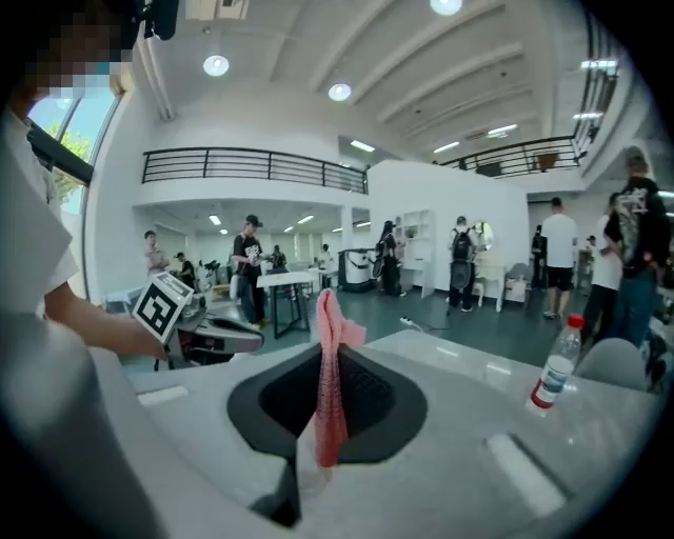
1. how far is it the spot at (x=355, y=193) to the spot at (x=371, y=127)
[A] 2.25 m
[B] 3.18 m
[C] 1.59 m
B
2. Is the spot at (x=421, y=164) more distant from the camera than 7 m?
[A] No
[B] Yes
A
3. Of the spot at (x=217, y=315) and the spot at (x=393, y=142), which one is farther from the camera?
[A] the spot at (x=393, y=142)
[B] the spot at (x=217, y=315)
A
